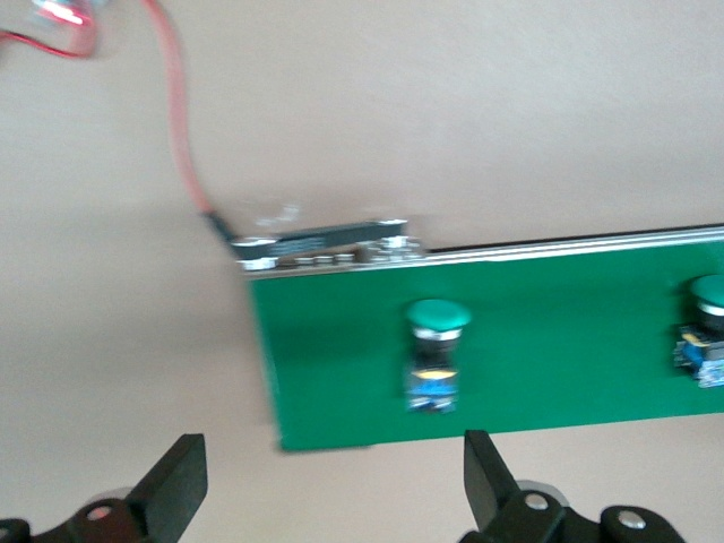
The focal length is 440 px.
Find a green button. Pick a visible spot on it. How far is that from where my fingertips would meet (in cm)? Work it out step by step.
Where the fingertips would meet: at (338, 442), depth: about 16.4 cm
Green button: at (441, 316), depth: about 31.4 cm
Ahead = object depth - fingertip depth = 31.4 - 16.4 = 15.0 cm
Right of the fingertips: about 6.5 cm
Down from the fingertips: about -3.4 cm
Straight-line distance = sqrt(ahead^2 + right^2 + down^2) = sqrt(15.0^2 + 6.5^2 + (-3.4)^2) = 16.7 cm
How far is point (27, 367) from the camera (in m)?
0.408
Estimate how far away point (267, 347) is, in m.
0.334
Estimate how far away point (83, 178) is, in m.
0.357
